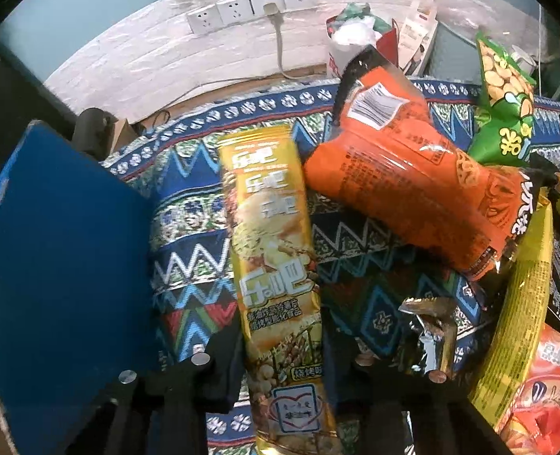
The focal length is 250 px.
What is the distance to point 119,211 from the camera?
130mm

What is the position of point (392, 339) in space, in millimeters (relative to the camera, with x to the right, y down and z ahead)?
(67, 64, 124)

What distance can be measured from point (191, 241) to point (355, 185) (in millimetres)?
98

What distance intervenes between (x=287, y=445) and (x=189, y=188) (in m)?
0.155

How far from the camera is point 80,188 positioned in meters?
0.100

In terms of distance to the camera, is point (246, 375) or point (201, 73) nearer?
point (246, 375)

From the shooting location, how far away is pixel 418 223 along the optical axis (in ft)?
0.347

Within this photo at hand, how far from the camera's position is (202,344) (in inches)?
4.70

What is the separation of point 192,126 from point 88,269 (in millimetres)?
128

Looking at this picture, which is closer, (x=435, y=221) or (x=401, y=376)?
(x=401, y=376)

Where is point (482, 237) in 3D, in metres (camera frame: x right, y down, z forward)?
(0.097, 0.002, 0.090)

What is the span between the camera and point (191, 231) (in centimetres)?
14.4

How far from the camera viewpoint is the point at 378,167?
0.104m

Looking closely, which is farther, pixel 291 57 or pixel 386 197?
pixel 291 57

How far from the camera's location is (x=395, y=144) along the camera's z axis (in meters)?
0.096

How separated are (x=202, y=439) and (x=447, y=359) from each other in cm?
12.8

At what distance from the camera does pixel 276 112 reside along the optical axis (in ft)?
0.556

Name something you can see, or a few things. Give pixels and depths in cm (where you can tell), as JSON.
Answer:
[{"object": "blue cardboard box", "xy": [60, 259]}, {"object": "green pea bag", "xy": [503, 110]}, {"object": "patterned cloth", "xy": [189, 218], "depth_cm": 14.7}, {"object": "red pack", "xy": [552, 387]}, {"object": "big orange bag", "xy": [403, 178], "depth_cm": 9.9}, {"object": "long yellow snack pack", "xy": [274, 267], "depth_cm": 10.5}]
